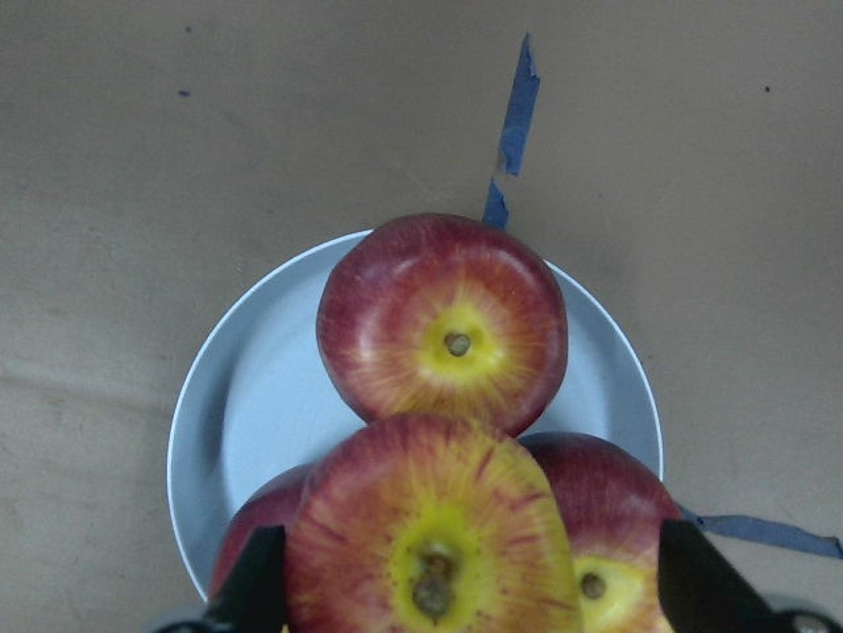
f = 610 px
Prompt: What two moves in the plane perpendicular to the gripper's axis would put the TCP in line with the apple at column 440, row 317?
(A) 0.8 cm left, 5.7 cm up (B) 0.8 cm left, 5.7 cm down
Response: A

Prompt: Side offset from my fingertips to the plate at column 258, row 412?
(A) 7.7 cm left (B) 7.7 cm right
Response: A

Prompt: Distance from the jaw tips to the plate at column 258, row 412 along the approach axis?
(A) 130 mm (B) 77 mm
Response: B

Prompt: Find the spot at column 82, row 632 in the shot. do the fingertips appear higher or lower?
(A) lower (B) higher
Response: B

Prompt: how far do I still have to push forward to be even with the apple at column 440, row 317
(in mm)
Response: 16 mm

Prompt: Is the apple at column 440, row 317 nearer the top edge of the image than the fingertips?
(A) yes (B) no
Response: A

